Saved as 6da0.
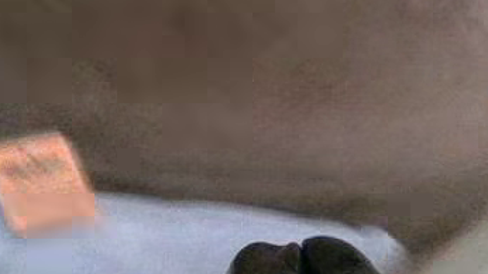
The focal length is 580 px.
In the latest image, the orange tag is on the left.
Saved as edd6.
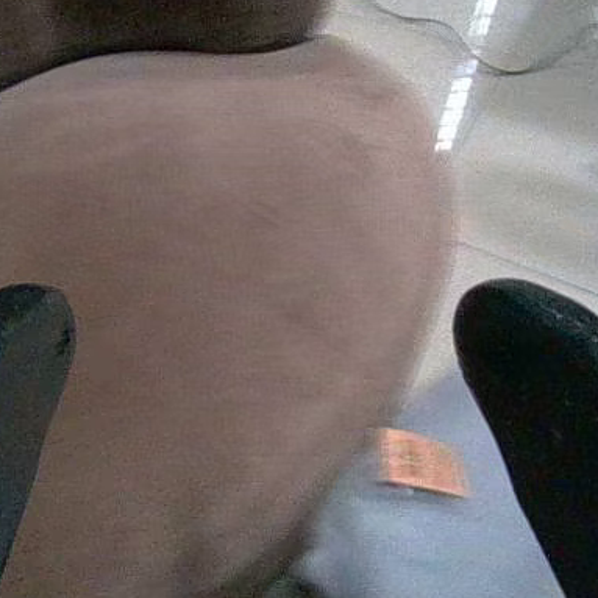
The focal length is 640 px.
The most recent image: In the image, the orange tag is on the right.
